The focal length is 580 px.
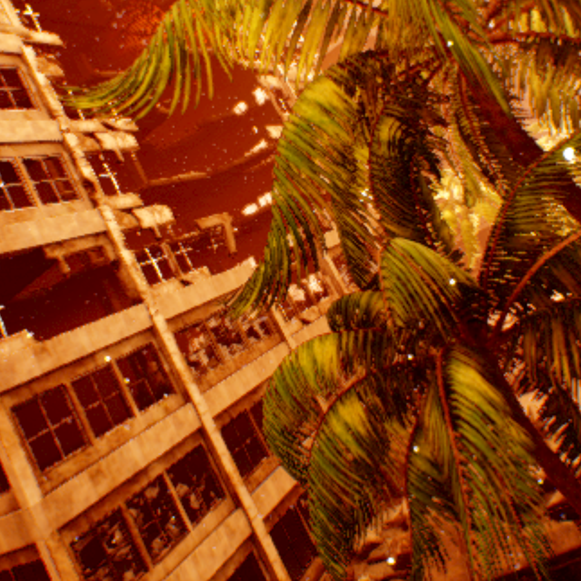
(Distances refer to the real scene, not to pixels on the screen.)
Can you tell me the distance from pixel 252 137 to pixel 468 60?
111 feet

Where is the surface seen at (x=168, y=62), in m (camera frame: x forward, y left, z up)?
(5.64, 1.27, 2.38)

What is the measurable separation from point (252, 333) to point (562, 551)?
13142 mm

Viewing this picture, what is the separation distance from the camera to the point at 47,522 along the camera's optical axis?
12.3 m

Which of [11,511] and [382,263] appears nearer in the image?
[382,263]

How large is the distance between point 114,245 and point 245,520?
8.22 m

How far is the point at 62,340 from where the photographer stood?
13982 millimetres

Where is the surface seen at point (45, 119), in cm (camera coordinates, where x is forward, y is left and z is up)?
(1618, 717, 507)

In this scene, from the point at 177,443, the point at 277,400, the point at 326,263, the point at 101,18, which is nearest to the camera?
the point at 277,400

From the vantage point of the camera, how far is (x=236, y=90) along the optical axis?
3578 cm

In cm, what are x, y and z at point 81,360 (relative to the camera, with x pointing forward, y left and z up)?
(1434, 510, -158)

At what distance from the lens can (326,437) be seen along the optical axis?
5.20 meters

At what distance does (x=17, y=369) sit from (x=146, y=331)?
385cm

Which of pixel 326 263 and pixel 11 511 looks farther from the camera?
pixel 326 263

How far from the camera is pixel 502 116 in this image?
6.12 m

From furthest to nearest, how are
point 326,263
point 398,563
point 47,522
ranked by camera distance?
1. point 326,263
2. point 398,563
3. point 47,522

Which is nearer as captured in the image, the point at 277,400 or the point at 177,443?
the point at 277,400

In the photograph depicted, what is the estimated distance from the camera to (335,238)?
85.1ft

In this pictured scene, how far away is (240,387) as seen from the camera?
17.9 meters

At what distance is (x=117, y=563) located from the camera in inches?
686

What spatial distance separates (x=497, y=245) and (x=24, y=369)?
36.7 ft

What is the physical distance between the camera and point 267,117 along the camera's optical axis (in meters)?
34.6

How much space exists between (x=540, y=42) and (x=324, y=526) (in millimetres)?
5324
